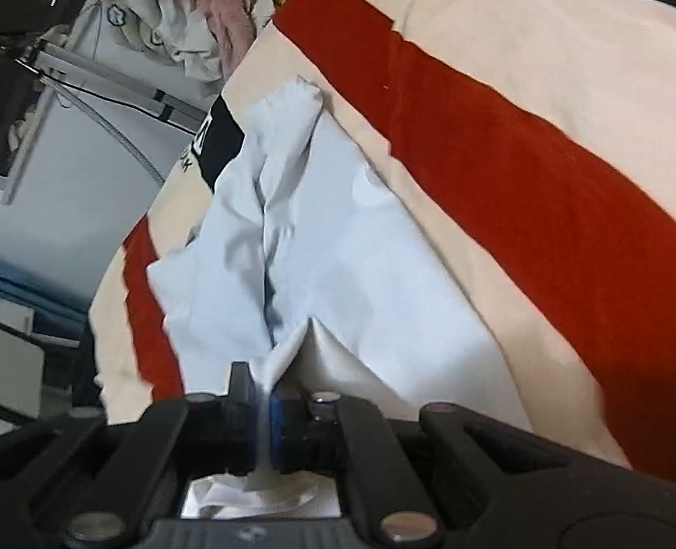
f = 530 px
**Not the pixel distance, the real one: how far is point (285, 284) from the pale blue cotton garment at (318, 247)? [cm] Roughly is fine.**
4

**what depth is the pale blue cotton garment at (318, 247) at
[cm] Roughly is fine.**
40

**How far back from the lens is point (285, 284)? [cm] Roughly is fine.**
42

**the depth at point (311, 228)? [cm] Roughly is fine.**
42

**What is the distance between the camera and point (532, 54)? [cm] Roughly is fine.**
33

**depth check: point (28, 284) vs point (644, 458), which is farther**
point (28, 284)

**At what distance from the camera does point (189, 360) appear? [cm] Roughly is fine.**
51

